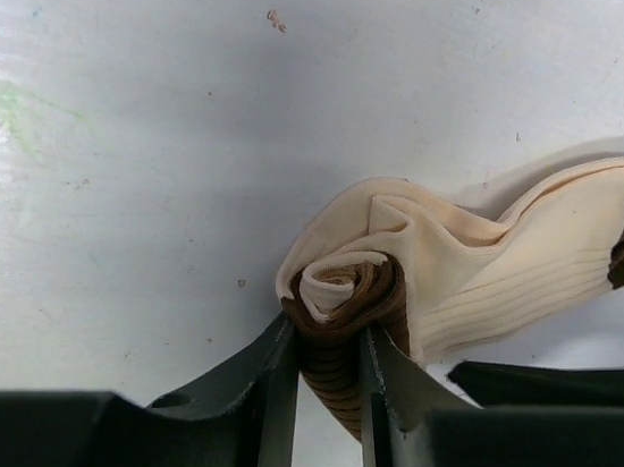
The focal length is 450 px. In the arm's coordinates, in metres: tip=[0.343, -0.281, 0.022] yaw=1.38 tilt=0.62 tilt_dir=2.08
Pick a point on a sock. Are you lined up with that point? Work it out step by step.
Sock: at (593, 227)
Going straight down, the gripper lands at: (331, 319)
Offset right in the image ≈ 0.139 m
Offset up in the image ≈ 0.006 m
Image right, in the arm's axes = (cos(yaw), sin(yaw)) = (cos(1.38), sin(1.38)) = (0.190, 0.982)
Image up, in the arm's axes = (-sin(yaw), cos(yaw)) = (-0.982, 0.190)
Move = offset right × image right + offset up × image up = 0.139 × (0.190, 0.982) + 0.006 × (-0.982, 0.190) = (0.021, 0.138) m
Target = tip + move = (0.343, -0.281) + (0.021, 0.138) = (0.364, -0.143) m
Distance to move = √(0.021² + 0.138²) = 0.140 m
Lined up (within 0.02 m)? 0.140 ≥ 0.02, so no
